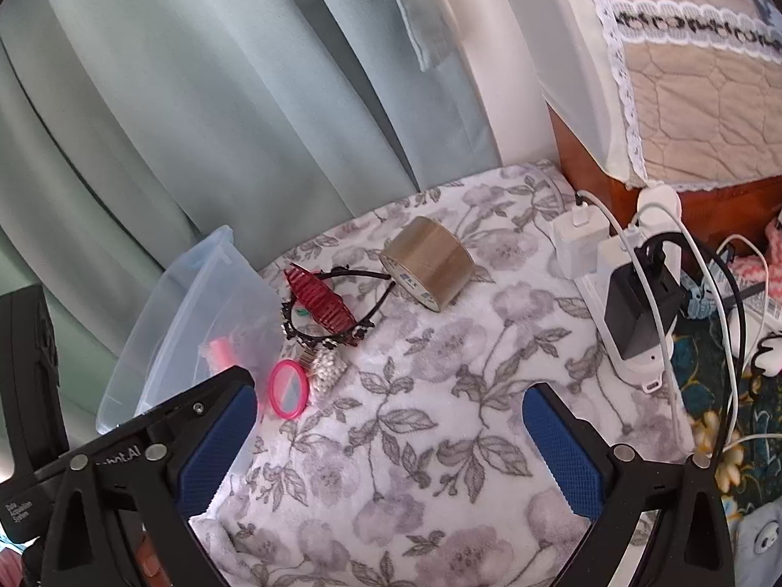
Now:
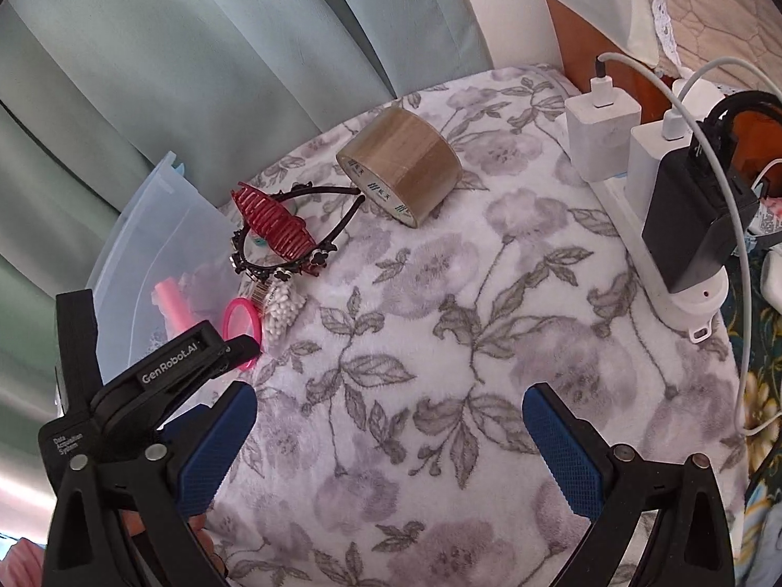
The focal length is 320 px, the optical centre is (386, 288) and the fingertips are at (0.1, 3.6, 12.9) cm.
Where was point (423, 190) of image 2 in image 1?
[445, 285]
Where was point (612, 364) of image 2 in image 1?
[582, 411]
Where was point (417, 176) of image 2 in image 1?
[441, 275]
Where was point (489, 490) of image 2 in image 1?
[493, 504]
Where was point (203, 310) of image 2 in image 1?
[251, 366]
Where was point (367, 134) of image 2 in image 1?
[404, 241]
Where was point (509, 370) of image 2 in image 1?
[507, 418]
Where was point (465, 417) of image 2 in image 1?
[475, 452]
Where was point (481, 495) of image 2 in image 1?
[487, 507]
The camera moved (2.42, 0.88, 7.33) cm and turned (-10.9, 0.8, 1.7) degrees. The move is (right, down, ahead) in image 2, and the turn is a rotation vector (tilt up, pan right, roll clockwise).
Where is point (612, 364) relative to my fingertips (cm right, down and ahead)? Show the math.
Match in image 1: (582, 411)
Lens distortion: large, but it has little effect on this depth
With the camera's turn undone = (582, 411) rotated by (10.9, -0.8, -1.7) degrees = (569, 339)
Shift in x = 569 - 612 = -43 px
Pixels from centre = 569 - 386 = 183 px
Depth = (focal length * move right - pixels from centre * move ahead) / shift = (320 * 2.42 - 183 * 7.33) / (-43) = (774.4 - 1341.39) / (-43) = -566.99 / (-43) = 13.2 cm
Right of the camera ~ 11.7 cm
Down from the camera ~ 3.9 cm
Offset = (right, down, depth) - fingertips = (11.7, 3.9, 13.2) - (0.1, 3.6, 12.9) = (11.6, 0.3, 0.3) cm
Would closing now pinch that exact spot? no
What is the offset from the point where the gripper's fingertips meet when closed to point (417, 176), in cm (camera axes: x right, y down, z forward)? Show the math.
Match in image 1: (441, 275)
Lens distortion: too large to triangulate
Estimated depth ~ 20.6 cm
Right of the camera ~ 2.1 cm
Down from the camera ~ -7.5 cm
Offset = (right, down, depth) - fingertips = (2.1, -7.5, 20.6) - (0.1, 3.6, 12.9) = (2.0, -11.1, 7.7) cm
Would closing now pinch that exact spot? no
